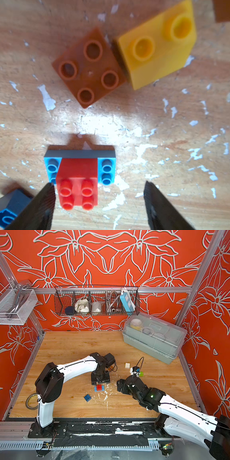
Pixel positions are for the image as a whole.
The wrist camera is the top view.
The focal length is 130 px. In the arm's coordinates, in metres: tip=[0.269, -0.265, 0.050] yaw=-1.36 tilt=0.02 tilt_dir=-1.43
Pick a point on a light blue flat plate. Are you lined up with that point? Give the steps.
Light blue flat plate: pixel (106, 171)
Where the gripper would land: (97, 172)
Offset right in the picture ≈ 0.008 m
Offset up in the picture ≈ -0.008 m
Picture right, in the arm's axes = (cos(yaw), sin(yaw)) = (cos(-1.36), sin(-1.36)) = (0.209, -0.978)
Picture up, in the arm's axes = (-sin(yaw), cos(yaw)) = (0.978, 0.209)
Move = offset right × picture right + offset up × picture up = 0.008 × (0.209, -0.978) + (-0.008) × (0.978, 0.209) = (-0.006, -0.009) m
Target = tip + move = (0.269, -0.265) + (-0.006, -0.009) = (0.263, -0.274) m
Distance to move = √((-0.006)² + (-0.009)²) = 0.011 m
Lined up (within 0.02 m)? 0.011 < 0.02, so yes
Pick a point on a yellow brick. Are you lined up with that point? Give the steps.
Yellow brick: pixel (159, 51)
Where the gripper would land: (97, 172)
Offset right in the picture ≈ 0.029 m
Offset up in the picture ≈ 0.084 m
Picture right, in the arm's axes = (cos(yaw), sin(yaw)) = (cos(-1.36), sin(-1.36)) = (0.209, -0.978)
Picture up, in the arm's axes = (-sin(yaw), cos(yaw)) = (0.978, 0.209)
Move = offset right × picture right + offset up × picture up = 0.029 × (0.209, -0.978) + 0.084 × (0.978, 0.209) = (0.088, -0.011) m
Target = tip + move = (0.269, -0.265) + (0.088, -0.011) = (0.357, -0.276) m
Distance to move = √(0.088² + (-0.011)²) = 0.089 m
Lined up (within 0.02 m)? 0.089 ≥ 0.02, so no
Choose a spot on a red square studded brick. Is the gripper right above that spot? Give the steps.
Red square studded brick: pixel (77, 183)
Where the gripper would land: (97, 172)
Offset right in the picture ≈ -0.015 m
Offset up in the picture ≈ -0.004 m
Picture right, in the arm's axes = (cos(yaw), sin(yaw)) = (cos(-1.36), sin(-1.36)) = (0.209, -0.978)
Picture up, in the arm's axes = (-sin(yaw), cos(yaw)) = (0.978, 0.209)
Move = offset right × picture right + offset up × picture up = -0.015 × (0.209, -0.978) + (-0.004) × (0.978, 0.209) = (-0.007, 0.014) m
Target = tip + move = (0.269, -0.265) + (-0.007, 0.014) = (0.262, -0.251) m
Distance to move = √((-0.007)² + 0.014²) = 0.016 m
Lined up (within 0.02 m)? 0.016 < 0.02, so yes
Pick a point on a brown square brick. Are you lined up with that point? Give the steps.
Brown square brick: pixel (88, 70)
Where the gripper would land: (97, 172)
Offset right in the picture ≈ -0.004 m
Offset up in the picture ≈ 0.075 m
Picture right, in the arm's axes = (cos(yaw), sin(yaw)) = (cos(-1.36), sin(-1.36)) = (0.209, -0.978)
Picture up, in the arm's axes = (-sin(yaw), cos(yaw)) = (0.978, 0.209)
Move = offset right × picture right + offset up × picture up = -0.004 × (0.209, -0.978) + 0.075 × (0.978, 0.209) = (0.073, 0.020) m
Target = tip + move = (0.269, -0.265) + (0.073, 0.020) = (0.342, -0.245) m
Distance to move = √(0.073² + 0.020²) = 0.076 m
Lined up (within 0.02 m)? 0.076 ≥ 0.02, so no
